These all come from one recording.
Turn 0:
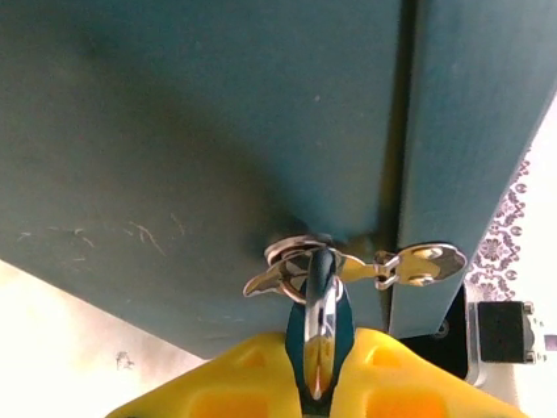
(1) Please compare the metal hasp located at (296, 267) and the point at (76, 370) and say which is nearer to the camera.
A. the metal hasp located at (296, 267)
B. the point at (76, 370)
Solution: A. the metal hasp located at (296, 267)
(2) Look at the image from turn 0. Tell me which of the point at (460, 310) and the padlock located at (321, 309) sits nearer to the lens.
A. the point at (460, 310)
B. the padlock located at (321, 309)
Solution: B. the padlock located at (321, 309)
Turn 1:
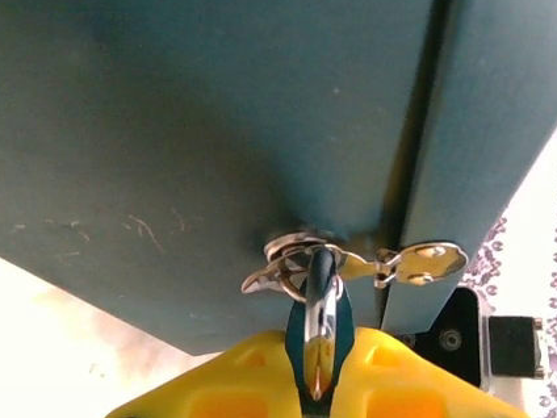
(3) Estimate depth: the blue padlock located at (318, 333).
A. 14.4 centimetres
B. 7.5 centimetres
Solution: B. 7.5 centimetres
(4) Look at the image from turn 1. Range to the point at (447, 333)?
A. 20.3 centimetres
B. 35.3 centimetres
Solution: A. 20.3 centimetres
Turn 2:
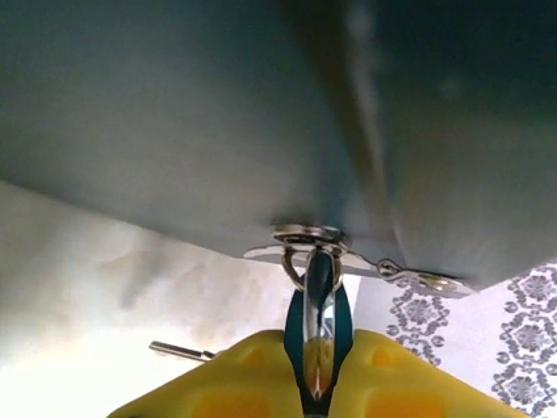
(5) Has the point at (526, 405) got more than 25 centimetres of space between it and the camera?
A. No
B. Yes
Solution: B. Yes
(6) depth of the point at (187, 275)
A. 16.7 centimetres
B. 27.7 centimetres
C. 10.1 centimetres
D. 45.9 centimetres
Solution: A. 16.7 centimetres
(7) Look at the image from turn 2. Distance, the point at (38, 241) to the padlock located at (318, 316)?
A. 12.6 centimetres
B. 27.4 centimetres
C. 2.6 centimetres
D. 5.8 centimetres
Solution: D. 5.8 centimetres
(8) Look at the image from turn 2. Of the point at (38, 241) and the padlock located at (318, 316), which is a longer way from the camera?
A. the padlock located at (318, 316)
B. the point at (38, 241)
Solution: B. the point at (38, 241)
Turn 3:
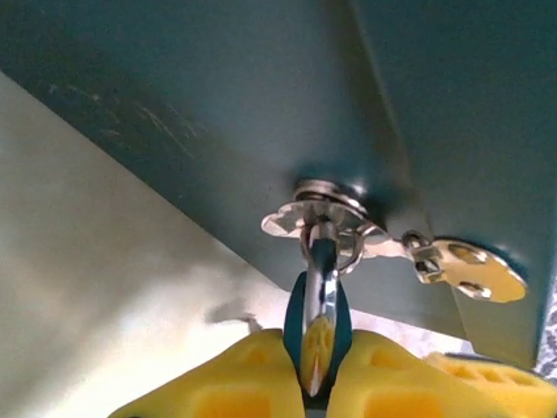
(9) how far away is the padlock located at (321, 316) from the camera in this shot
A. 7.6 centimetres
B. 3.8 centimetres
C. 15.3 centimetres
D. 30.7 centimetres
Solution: A. 7.6 centimetres
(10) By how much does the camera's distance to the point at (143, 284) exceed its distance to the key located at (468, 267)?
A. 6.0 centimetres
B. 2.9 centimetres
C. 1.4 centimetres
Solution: B. 2.9 centimetres
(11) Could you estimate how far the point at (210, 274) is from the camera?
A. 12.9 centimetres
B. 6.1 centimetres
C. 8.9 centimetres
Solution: A. 12.9 centimetres
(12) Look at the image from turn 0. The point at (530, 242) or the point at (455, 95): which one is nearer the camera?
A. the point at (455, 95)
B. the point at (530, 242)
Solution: A. the point at (455, 95)
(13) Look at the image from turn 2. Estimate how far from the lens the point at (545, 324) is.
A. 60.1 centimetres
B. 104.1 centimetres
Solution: A. 60.1 centimetres
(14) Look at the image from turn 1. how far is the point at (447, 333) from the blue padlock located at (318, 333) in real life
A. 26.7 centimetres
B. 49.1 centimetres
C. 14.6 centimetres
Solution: C. 14.6 centimetres
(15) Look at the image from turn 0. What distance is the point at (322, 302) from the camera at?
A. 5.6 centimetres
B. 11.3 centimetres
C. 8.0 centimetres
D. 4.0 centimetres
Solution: C. 8.0 centimetres
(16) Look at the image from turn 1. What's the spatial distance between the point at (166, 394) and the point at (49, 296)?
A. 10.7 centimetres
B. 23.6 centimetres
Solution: A. 10.7 centimetres
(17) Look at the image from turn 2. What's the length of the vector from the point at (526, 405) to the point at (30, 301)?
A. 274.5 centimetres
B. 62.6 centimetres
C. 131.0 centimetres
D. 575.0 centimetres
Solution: B. 62.6 centimetres
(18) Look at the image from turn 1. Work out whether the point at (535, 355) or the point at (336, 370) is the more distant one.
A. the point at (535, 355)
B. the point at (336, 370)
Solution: A. the point at (535, 355)
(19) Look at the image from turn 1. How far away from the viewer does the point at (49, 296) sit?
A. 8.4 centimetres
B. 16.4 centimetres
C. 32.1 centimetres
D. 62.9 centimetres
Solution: B. 16.4 centimetres
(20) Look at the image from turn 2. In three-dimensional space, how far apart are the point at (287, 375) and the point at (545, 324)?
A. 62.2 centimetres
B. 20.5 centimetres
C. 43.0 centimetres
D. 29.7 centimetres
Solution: A. 62.2 centimetres
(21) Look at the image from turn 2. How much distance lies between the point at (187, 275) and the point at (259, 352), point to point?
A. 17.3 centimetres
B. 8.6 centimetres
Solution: B. 8.6 centimetres
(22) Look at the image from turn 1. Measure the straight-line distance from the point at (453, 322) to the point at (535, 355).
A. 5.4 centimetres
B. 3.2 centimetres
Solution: B. 3.2 centimetres
